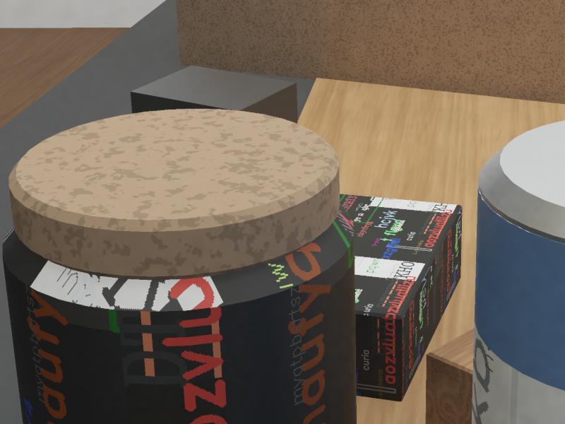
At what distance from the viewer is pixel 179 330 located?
0.305 meters

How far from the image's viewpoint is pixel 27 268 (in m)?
0.321

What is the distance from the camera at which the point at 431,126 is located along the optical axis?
646 mm

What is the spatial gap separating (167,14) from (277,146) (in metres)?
0.540

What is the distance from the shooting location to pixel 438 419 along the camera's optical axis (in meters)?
0.385

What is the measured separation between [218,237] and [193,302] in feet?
0.052

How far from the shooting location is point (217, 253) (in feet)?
0.996

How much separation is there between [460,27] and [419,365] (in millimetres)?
288

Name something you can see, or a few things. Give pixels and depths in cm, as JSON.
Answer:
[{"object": "jar", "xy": [182, 273], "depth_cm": 30.4}]

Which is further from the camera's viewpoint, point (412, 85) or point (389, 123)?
point (412, 85)

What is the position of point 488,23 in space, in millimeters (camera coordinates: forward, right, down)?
(672, 103, -94)

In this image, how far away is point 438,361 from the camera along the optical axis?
37.8 cm

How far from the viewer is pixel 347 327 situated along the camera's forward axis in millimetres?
339

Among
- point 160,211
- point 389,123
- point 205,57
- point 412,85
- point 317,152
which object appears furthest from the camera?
point 205,57

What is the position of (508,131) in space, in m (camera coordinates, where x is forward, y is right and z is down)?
(0.636, 0.106, -0.038)

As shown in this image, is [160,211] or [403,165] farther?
[403,165]

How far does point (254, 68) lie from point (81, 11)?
2.953m

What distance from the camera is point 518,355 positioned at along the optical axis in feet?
0.833
